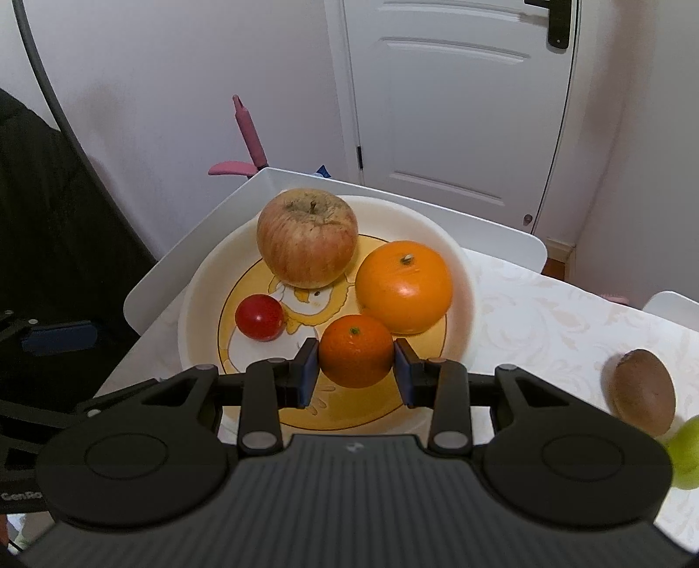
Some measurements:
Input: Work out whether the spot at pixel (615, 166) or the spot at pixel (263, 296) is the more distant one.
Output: the spot at pixel (615, 166)
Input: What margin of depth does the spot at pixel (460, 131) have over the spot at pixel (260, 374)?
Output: 0.944 m
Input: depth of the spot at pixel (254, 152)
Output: 0.448 m
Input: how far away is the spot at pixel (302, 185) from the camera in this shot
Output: 0.303 m
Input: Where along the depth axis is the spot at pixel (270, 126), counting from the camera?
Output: 0.912 m
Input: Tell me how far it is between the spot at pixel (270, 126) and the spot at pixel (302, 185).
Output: 0.734 m
